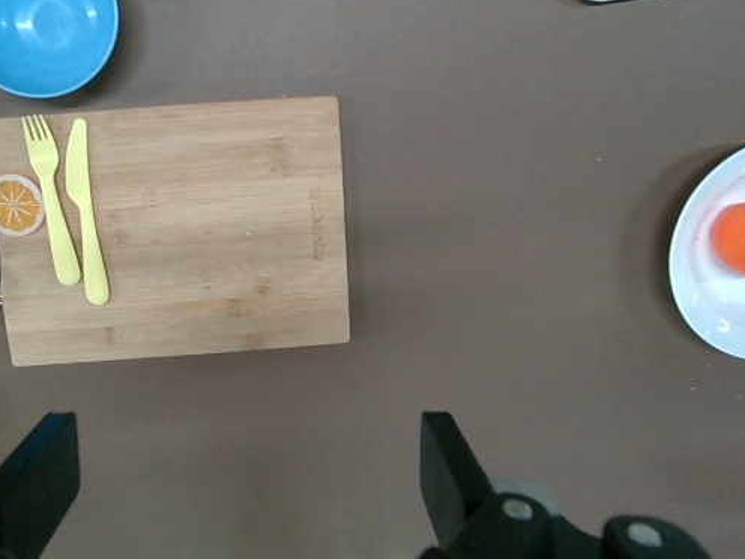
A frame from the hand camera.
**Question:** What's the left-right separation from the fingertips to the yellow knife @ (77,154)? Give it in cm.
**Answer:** 18.0 to the left

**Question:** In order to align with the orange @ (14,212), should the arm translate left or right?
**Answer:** left

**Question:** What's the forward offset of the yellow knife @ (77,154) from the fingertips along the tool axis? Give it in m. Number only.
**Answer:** 0.367

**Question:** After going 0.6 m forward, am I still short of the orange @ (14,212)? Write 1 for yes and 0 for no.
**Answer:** 0

